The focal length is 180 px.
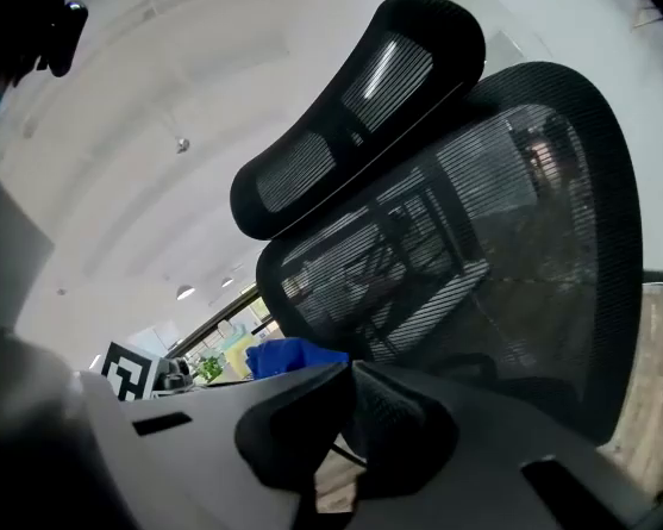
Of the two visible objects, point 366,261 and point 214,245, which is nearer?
point 366,261

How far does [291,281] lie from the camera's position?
11.34 inches

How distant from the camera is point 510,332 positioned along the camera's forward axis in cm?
12.1

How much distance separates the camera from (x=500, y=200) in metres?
0.11

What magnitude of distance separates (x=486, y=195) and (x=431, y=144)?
0.07 meters

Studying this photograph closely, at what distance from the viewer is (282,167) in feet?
0.77

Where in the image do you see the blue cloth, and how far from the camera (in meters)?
(291, 354), 0.189 meters

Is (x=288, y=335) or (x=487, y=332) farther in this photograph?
(x=288, y=335)

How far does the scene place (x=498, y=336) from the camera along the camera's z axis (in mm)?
129

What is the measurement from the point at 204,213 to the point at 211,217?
25.3 centimetres

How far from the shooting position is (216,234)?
4.73 metres

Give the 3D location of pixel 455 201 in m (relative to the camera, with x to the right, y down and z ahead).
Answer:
(0.113, -0.060, 0.140)

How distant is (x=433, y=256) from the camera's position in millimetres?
162

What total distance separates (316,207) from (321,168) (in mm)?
49

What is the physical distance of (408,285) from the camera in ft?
0.60

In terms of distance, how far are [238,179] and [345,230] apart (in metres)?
0.19

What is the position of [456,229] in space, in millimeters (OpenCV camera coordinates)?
(116, -35, 145)
